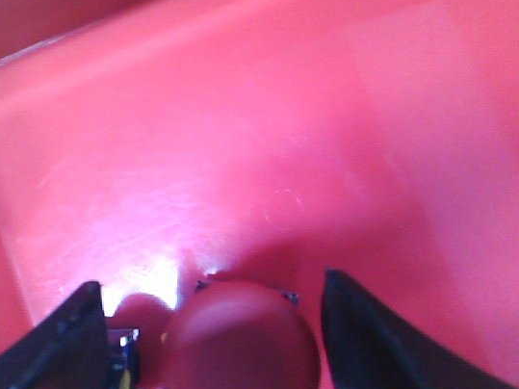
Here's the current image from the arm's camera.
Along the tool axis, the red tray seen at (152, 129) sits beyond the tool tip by 0.097 metres.
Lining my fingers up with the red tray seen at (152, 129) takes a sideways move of 0.027 metres to the left.
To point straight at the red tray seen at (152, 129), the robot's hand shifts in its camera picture up.
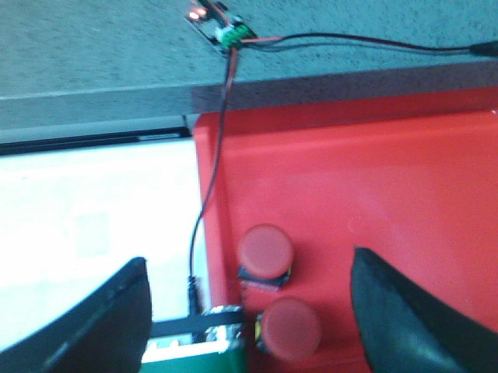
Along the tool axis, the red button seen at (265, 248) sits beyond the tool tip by 0.128 metres.
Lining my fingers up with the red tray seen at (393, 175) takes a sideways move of 0.136 metres to the right.
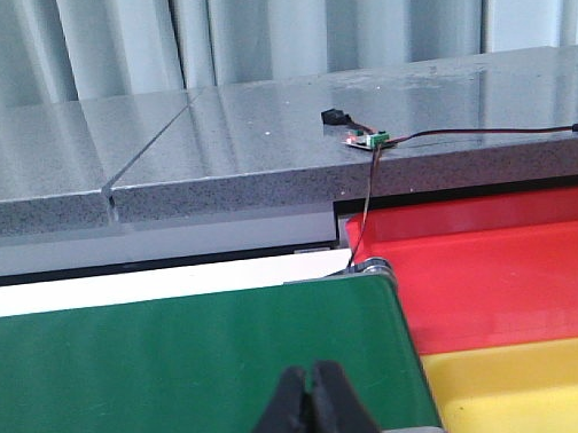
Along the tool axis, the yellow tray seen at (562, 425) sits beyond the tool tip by 0.187 metres.
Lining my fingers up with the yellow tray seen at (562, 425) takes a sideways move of 0.150 metres to the right.
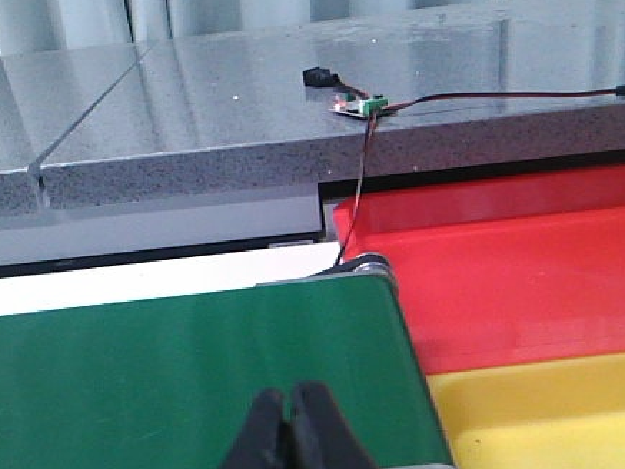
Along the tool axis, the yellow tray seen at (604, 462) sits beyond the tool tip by 0.187 metres.
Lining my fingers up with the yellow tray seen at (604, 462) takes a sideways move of 0.150 metres to the right.
